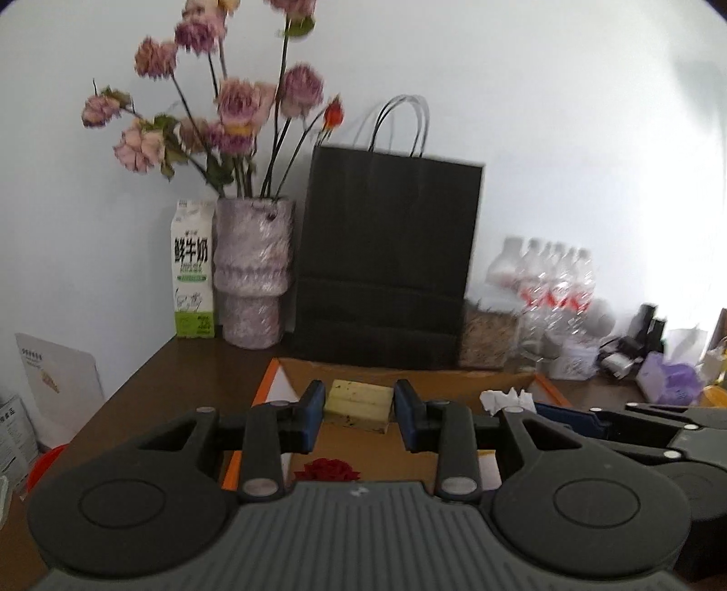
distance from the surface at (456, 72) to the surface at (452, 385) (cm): 52.7
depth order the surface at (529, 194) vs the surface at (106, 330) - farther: surface at (106, 330)
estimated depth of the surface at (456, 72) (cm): 49.1
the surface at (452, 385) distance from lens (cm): 39.1
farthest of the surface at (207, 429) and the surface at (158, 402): surface at (158, 402)
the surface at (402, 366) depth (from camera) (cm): 53.9
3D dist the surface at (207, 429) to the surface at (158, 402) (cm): 37.1
